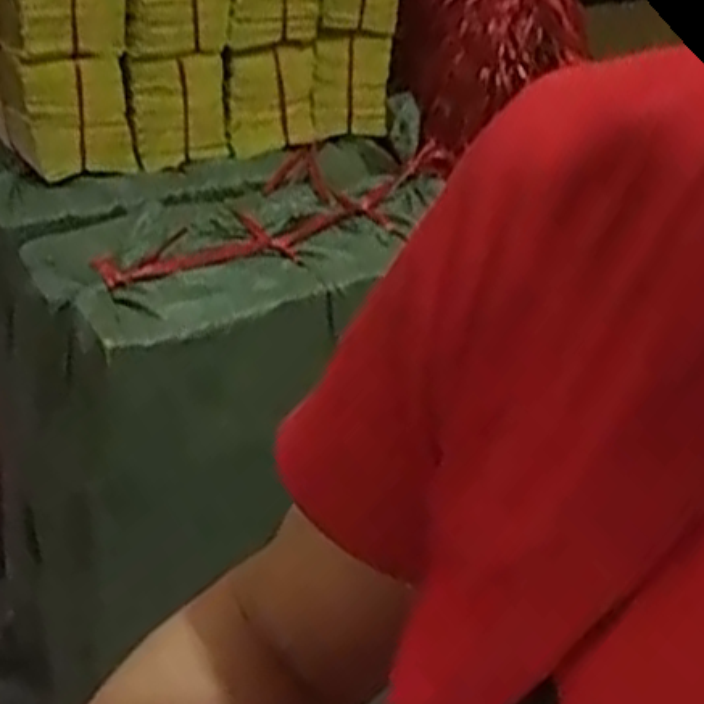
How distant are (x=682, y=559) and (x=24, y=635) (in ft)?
5.402

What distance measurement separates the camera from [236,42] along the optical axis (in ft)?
4.403

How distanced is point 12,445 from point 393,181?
56.4 cm

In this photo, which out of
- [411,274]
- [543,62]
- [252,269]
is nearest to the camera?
[411,274]

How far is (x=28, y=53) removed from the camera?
1205mm

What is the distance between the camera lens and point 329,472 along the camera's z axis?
1.056 feet

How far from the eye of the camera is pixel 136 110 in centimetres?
130.9

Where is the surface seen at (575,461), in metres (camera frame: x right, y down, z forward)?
(0.047, 0.023, 0.232)

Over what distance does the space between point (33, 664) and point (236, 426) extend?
81.1cm

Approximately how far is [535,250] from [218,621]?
20.6 cm

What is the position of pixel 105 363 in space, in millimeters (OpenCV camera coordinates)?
(-233, 10, 1017)

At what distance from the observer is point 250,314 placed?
3.525 ft

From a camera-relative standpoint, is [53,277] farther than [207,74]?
No

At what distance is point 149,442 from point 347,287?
10.68 inches

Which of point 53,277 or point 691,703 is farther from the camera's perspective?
point 53,277

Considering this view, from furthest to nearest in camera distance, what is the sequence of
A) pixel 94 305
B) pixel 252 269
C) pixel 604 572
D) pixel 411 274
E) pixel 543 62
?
pixel 543 62, pixel 252 269, pixel 94 305, pixel 411 274, pixel 604 572

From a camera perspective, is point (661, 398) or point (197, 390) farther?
point (197, 390)

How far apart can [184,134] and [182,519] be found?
49.6cm

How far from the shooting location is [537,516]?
235 mm

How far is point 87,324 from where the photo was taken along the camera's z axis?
3.252ft

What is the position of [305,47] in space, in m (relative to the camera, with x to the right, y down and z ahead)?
(-0.060, -0.382, 1.398)

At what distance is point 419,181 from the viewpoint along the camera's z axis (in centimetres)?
132.4

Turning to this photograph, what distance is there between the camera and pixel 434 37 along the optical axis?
5.119 feet
